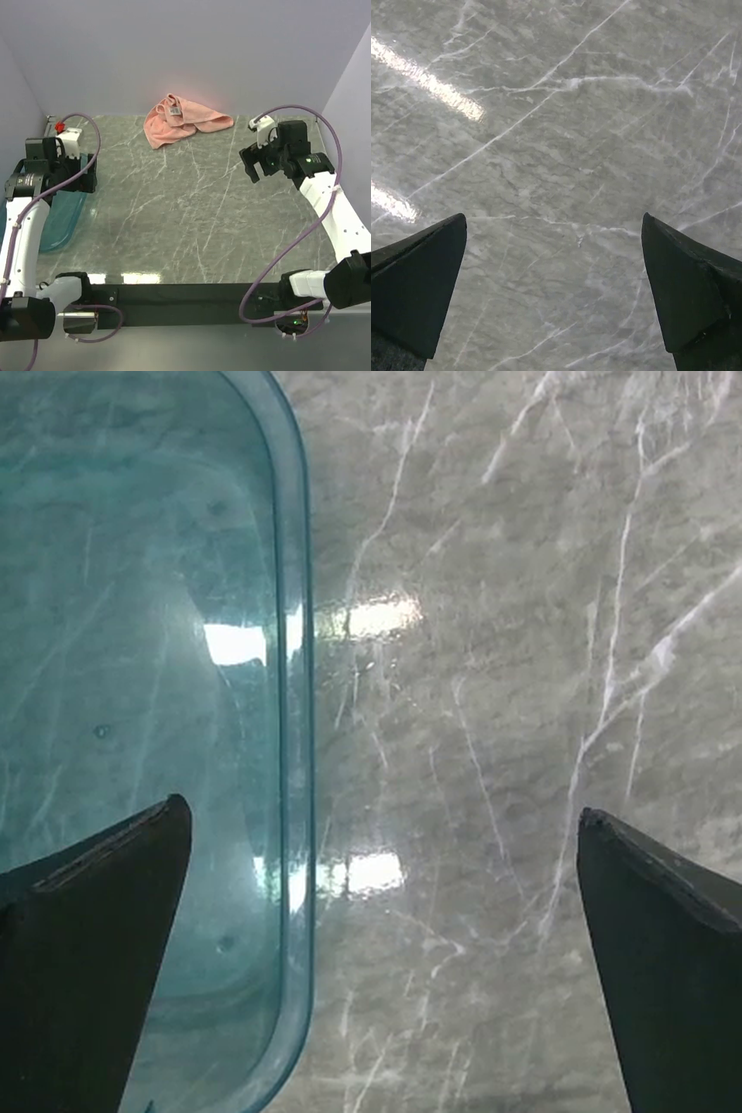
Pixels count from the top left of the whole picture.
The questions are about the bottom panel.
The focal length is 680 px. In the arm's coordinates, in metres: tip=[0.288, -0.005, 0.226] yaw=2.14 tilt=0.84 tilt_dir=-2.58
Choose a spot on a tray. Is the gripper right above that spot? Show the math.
Tray: pixel (299, 632)
Spot straight below the gripper: (399, 754)
Offset right in the image ≈ -0.054 m
Offset up in the image ≈ 0.066 m
Image right, in the arm's axes = (cos(yaw), sin(yaw)) = (cos(2.14), sin(2.14)) = (-0.539, 0.842)
Image up, in the arm's axes = (-sin(yaw), cos(yaw)) = (-0.842, -0.539)
Move = offset right × image right + offset up × image up = -0.054 × (-0.539, 0.842) + 0.066 × (-0.842, -0.539) = (-0.026, -0.081) m
Goal = tip + move = (0.288, -0.005) + (-0.026, -0.081) = (0.262, -0.086) m
Length of the move = √((-0.026)² + (-0.081)²) = 0.085 m
Lined up (within 0.02 m)? 0.085 ≥ 0.02, so no
